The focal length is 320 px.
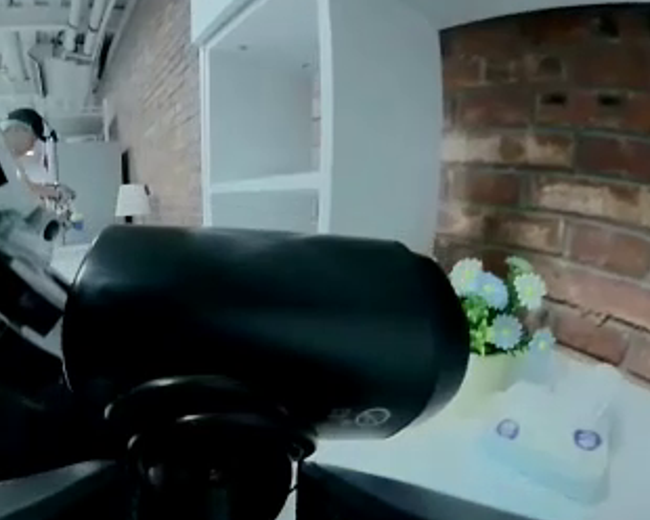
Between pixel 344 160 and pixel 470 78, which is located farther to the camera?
pixel 470 78

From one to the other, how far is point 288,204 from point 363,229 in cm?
28.9

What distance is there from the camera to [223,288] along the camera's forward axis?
0.075 m

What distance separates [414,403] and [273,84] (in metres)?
0.603

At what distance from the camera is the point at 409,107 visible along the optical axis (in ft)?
1.307

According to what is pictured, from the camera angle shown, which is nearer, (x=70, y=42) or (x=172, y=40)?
(x=172, y=40)

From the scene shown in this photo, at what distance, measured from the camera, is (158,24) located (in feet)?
4.744

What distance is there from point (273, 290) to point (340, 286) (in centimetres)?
1.8

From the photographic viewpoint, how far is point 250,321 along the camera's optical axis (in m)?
0.075

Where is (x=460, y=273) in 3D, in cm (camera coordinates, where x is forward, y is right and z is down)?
(36.9, 15.4, 1.3)

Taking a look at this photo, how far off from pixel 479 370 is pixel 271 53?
558 millimetres

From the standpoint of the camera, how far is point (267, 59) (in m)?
0.529

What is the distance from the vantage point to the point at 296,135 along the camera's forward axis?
0.611 m

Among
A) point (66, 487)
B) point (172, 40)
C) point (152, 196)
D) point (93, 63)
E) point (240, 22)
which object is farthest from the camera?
point (93, 63)

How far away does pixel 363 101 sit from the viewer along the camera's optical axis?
1.106 ft

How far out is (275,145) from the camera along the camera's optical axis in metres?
0.580

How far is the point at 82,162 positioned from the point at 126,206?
2.733 feet

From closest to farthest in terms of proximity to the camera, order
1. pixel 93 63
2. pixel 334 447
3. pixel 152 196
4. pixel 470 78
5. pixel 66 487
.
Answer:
pixel 66 487 → pixel 334 447 → pixel 470 78 → pixel 152 196 → pixel 93 63

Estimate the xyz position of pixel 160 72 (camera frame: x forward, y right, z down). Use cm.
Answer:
(147.0, -81.3, -106.2)

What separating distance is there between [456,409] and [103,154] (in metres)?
2.566

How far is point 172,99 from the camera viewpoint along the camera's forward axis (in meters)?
1.374

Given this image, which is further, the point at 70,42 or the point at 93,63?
the point at 93,63

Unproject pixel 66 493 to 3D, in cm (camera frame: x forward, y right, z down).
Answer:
(4.1, -5.3, 5.0)
